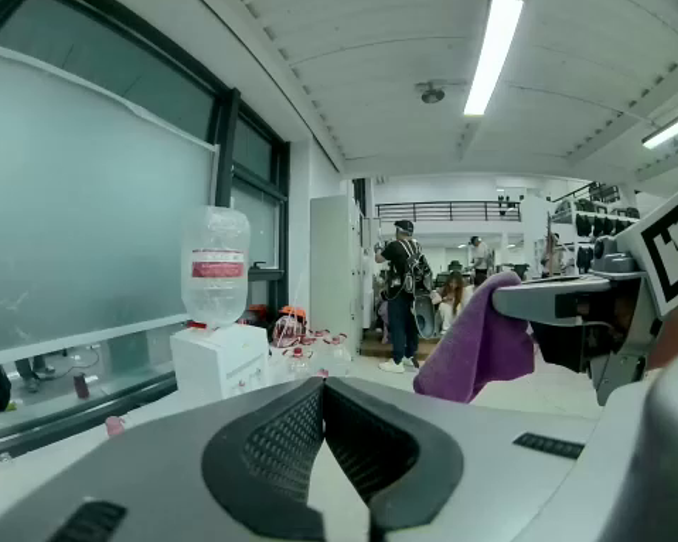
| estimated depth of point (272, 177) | 83.5in |
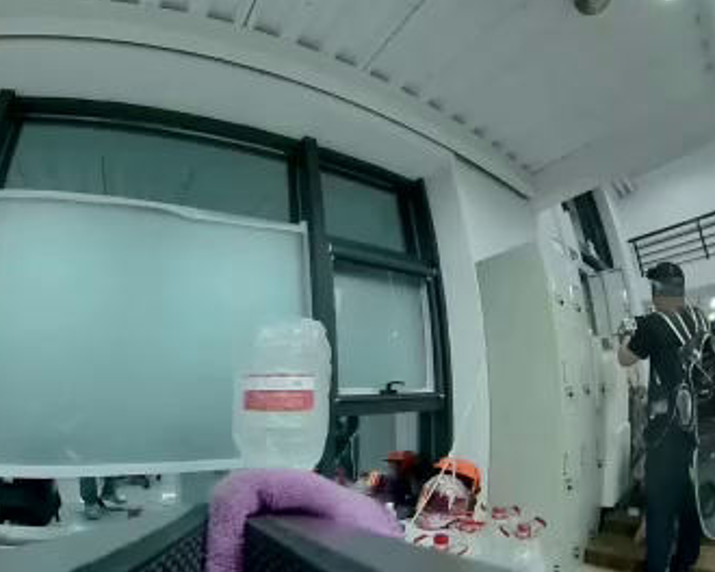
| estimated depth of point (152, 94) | 52.8in |
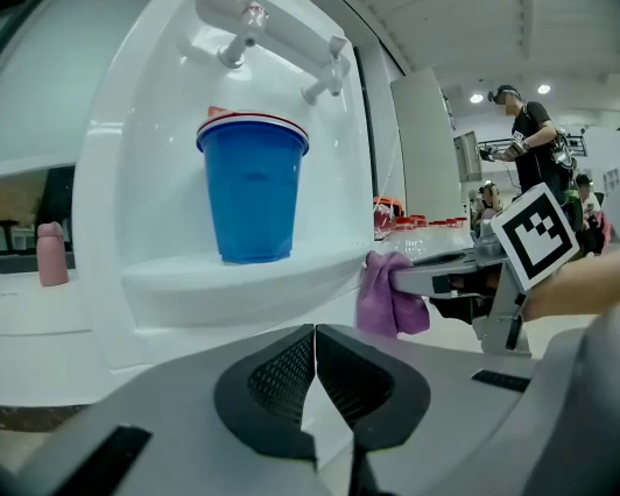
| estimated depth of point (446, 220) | 33.4in |
